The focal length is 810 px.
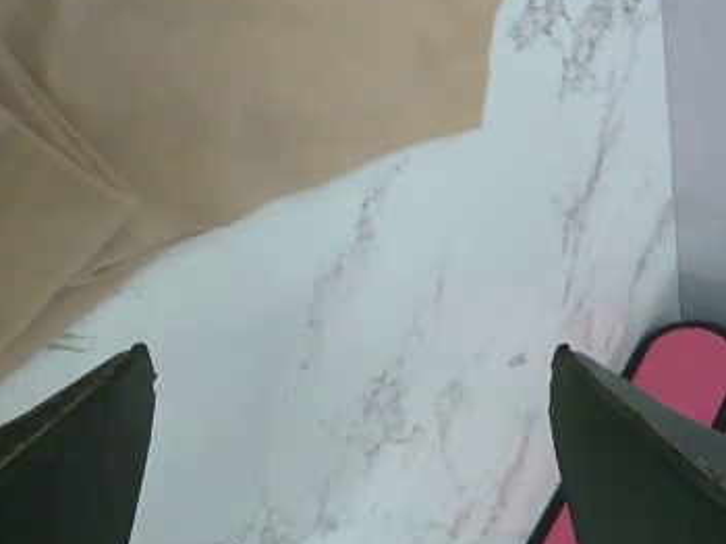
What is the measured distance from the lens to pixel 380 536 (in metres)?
0.328

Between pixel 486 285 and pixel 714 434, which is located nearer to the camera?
pixel 714 434

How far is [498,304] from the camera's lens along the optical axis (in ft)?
1.178

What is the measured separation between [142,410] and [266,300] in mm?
114

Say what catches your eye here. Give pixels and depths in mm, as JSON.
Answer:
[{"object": "tan t-shirt", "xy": [94, 5], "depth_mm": 173}]

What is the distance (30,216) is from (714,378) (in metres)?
0.389

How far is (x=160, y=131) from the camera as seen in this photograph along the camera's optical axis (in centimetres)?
19.5

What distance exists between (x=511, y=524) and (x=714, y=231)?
0.708 ft

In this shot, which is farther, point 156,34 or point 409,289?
point 409,289

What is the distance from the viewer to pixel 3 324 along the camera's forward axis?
18.0 centimetres

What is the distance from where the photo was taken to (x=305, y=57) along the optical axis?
0.224 m

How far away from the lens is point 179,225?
206 mm

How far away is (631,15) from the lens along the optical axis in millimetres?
397

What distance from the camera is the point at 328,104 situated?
0.236 metres

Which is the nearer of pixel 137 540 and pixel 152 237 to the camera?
pixel 152 237

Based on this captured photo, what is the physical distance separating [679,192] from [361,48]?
309 millimetres

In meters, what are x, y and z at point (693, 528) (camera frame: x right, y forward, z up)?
(0.035, 0.086, -0.027)

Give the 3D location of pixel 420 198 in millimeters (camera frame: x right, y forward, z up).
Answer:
(21, 301, 27)
